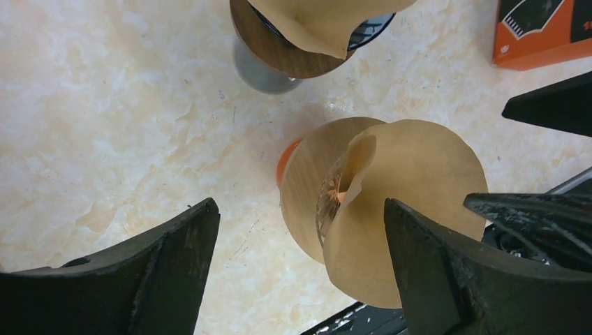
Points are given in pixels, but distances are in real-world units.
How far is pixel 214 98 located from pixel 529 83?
0.436m

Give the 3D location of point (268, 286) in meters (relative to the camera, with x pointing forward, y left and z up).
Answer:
(0.372, 0.040, -0.147)

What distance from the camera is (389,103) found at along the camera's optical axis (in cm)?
38.3

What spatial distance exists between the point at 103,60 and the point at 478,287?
37.1cm

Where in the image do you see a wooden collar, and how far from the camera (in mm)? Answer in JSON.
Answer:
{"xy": [307, 174], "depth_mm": 220}

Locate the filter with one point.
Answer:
(412, 202)

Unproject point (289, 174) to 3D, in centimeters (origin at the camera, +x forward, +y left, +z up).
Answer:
(21.8, 0.8, -0.5)

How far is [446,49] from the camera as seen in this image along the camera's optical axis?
1.292ft

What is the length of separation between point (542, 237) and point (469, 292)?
0.094 m

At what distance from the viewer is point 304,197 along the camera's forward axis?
22.1 cm

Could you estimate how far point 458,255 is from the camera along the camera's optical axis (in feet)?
0.263

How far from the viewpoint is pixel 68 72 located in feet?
0.996

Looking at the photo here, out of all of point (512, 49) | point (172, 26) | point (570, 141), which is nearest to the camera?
point (172, 26)

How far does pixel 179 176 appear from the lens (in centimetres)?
33.7

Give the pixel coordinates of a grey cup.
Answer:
[262, 70]

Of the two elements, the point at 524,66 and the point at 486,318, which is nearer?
the point at 486,318

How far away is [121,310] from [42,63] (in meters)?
0.344

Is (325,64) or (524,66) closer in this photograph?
(325,64)

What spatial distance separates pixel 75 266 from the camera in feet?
0.232

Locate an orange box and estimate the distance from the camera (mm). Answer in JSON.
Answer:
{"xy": [537, 31], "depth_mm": 352}

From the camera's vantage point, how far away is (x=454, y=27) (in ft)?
1.290
